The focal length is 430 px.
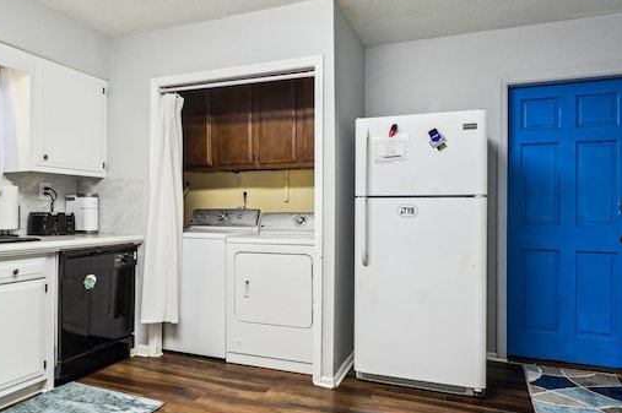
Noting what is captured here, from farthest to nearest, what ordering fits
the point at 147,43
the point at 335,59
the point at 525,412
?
the point at 147,43 → the point at 335,59 → the point at 525,412

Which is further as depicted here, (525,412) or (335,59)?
(335,59)

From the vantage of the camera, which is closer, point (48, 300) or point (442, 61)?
point (48, 300)

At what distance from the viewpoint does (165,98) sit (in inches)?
126

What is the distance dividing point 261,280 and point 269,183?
1.16 m

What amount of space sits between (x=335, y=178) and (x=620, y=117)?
2.08m

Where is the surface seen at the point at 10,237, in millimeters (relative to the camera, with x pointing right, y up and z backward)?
(-1893, -194, -2626)

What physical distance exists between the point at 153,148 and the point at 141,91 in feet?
1.64

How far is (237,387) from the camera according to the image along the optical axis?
2.64 meters

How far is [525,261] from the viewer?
326 centimetres

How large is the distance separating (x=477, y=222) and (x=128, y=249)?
96.0 inches

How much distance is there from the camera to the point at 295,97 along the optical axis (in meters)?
3.50

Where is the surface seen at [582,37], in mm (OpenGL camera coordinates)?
(1914, 1193, -3103)

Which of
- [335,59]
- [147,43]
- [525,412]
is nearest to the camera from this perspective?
[525,412]

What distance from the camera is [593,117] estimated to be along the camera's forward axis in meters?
3.13

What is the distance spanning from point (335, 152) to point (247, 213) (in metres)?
1.23

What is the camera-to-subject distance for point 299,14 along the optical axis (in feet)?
9.36

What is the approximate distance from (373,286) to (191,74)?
1.99m

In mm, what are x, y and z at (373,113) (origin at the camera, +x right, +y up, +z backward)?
(519, 774, -3594)

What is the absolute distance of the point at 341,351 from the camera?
2.90 metres

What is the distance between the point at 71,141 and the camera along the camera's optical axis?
310 centimetres

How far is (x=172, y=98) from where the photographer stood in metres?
3.22
